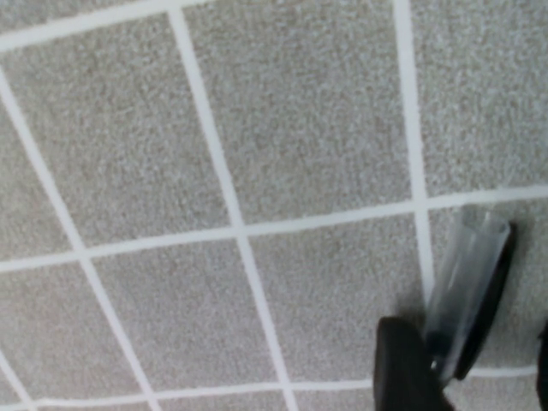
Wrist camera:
- Which sits closer to the camera, the surface at [187, 398] or the surface at [431, 296], in this frame?
A. the surface at [187, 398]
B. the surface at [431, 296]
- B. the surface at [431, 296]
- From the viewpoint of this shot, is the surface at [534, 181] under 0.2 m away?
A. No
B. Yes
- B. Yes
- Between the surface at [534, 181] and the surface at [187, 398], how far is it?
A. 0.182 m
B. 0.099 m
- B. 0.099 m
- Along the viewing direction, how far away is the surface at [12, 132]?
A. 0.069 m
B. 0.046 m
C. 0.104 m
D. 0.031 m
- C. 0.104 m
- I'd like the distance from the camera to the surface at [301, 171].
A. 0.102 m
B. 0.195 m
- A. 0.102 m
- If I'm looking through this camera, how far away is the surface at [328, 71]?
A. 0.145 m
B. 0.091 m
- B. 0.091 m
- Along the viewing direction, how far away is the surface at [372, 99]?
A. 0.040 m
B. 0.093 m
C. 0.027 m
D. 0.061 m
- B. 0.093 m
